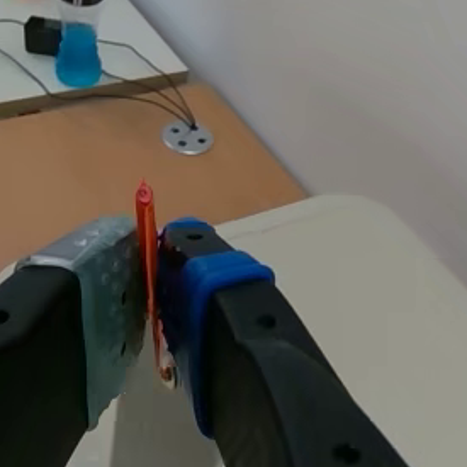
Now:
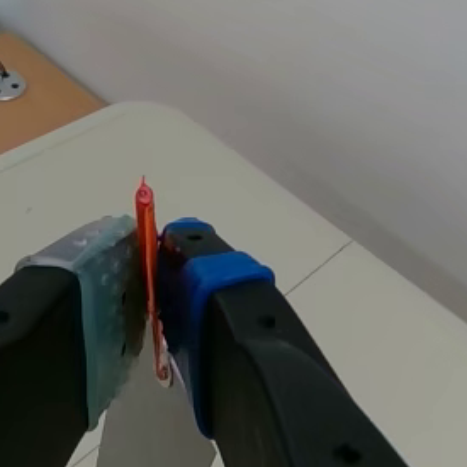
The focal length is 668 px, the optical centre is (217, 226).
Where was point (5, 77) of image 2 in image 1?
[194, 130]
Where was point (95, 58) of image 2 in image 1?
[292, 128]
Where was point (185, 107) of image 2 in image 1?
[385, 201]
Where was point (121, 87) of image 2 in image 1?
[314, 163]
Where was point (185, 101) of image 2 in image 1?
[387, 194]
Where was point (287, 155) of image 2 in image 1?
out of view
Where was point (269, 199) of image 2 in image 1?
out of view
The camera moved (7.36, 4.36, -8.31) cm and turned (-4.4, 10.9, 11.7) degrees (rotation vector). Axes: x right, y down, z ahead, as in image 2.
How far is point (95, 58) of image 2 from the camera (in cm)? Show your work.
Same point in image 1: (292, 128)
Lens distortion: small
Without the rotation = (292, 128) rotated by (4.4, -10.9, -11.7) degrees = (138, 75)
Parallax in x = 138 - 95 = 43 px
Pixels from centre = 138 - 217 = -79 px
Depth = (focal length × move right - pixels from centre × move ahead) / parallax = (668 × 7.36 - (-79) × (-8.31)) / 43 = (4916.48 - 656.49) / 43 = 4259.99 / 43 = 99.1 cm
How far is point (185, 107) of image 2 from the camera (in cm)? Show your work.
Same point in image 1: (385, 201)
Lens distortion: small
Without the rotation = (385, 201) rotated by (4.4, -10.9, -11.7) degrees = (243, 131)
Parallax in x = 243 - 185 = 58 px
Pixels from centre = 243 - 217 = 26 px
Depth = (focal length × move right - pixels from centre × move ahead) / parallax = (668 × 7.36 - 26 × (-8.31)) / 58 = (4916.48 - (-216.06)) / 58 = 5132.54 / 58 = 88.5 cm
